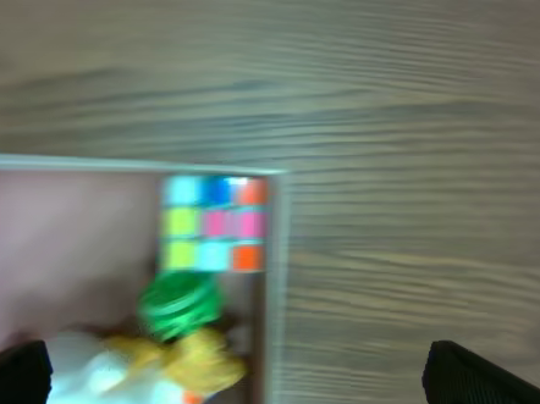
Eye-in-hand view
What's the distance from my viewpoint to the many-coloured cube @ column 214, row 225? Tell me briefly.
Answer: 234 mm or so.
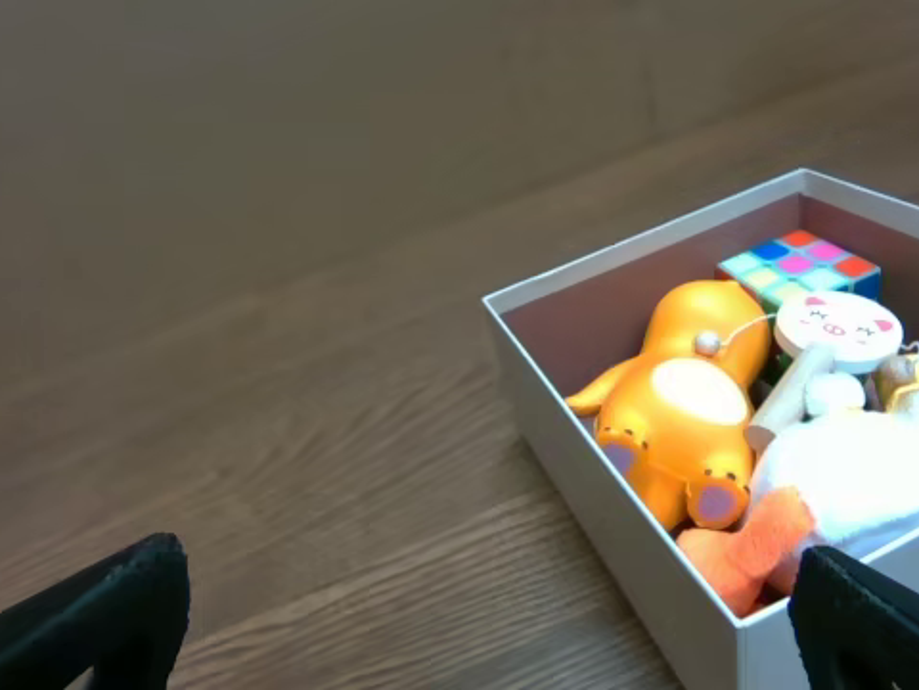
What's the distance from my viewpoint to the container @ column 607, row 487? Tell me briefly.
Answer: 213 mm or so.
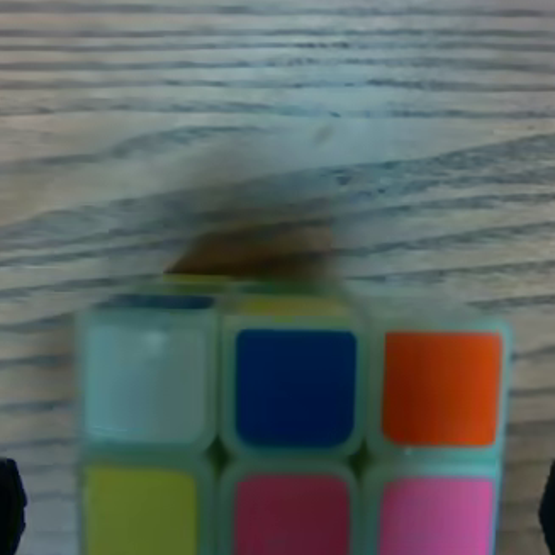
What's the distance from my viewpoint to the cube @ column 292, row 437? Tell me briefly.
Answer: 69 mm or so.
